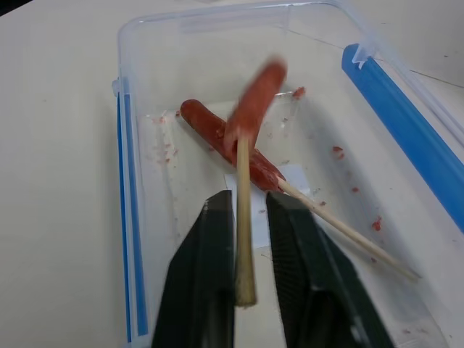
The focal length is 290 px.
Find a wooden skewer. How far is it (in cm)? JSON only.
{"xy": [351, 233], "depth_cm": 16.2}
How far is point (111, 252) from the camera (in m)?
0.162
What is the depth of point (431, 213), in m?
0.175
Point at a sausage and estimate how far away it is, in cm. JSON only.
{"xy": [243, 122], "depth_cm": 16.1}
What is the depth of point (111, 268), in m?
0.157
